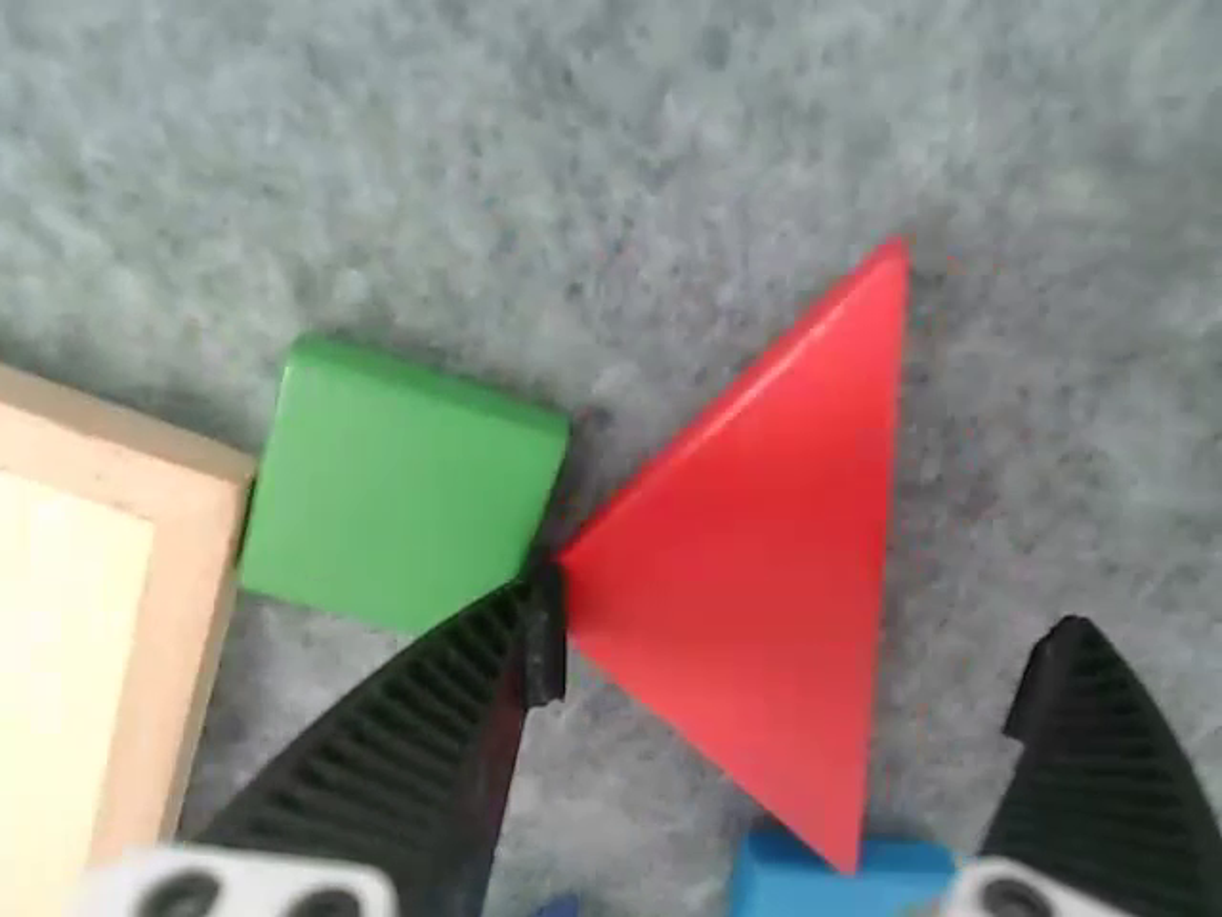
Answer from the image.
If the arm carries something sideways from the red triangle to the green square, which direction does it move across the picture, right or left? Left
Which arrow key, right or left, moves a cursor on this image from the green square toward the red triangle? Right
